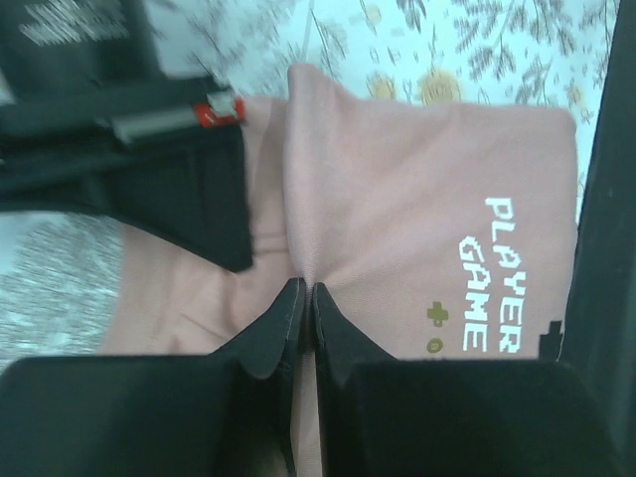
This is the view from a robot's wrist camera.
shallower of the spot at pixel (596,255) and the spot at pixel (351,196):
the spot at pixel (351,196)
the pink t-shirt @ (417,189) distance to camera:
21.7 centimeters
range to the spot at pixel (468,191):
22.6 centimeters
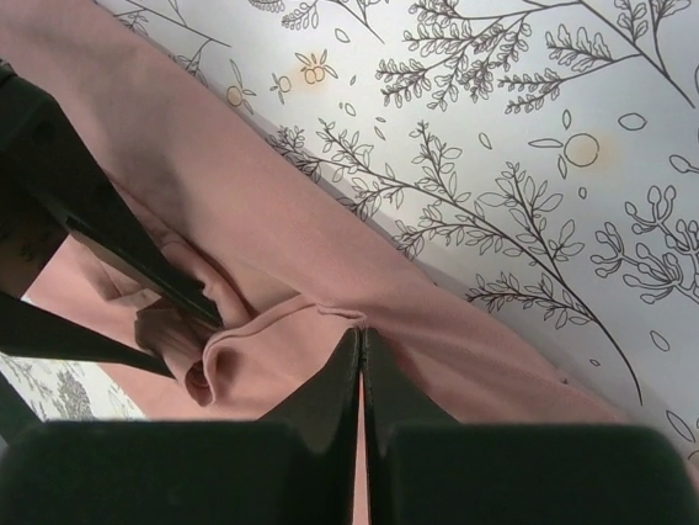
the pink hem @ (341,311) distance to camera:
17.1 centimeters
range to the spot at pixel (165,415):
30.3 centimeters
